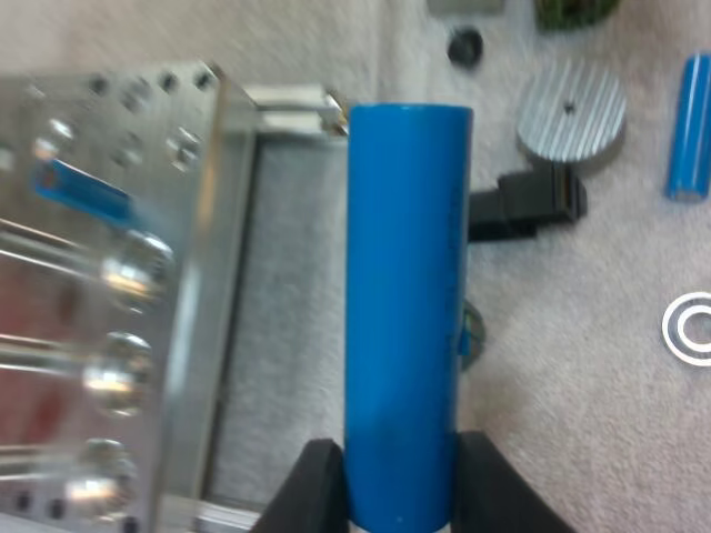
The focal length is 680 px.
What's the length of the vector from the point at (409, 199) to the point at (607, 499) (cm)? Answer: 26.0
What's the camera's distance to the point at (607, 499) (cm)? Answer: 29.6
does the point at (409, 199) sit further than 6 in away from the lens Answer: nope
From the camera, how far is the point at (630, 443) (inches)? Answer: 11.7
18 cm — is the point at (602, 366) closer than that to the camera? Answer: nope
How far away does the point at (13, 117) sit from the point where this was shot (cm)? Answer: 37.7
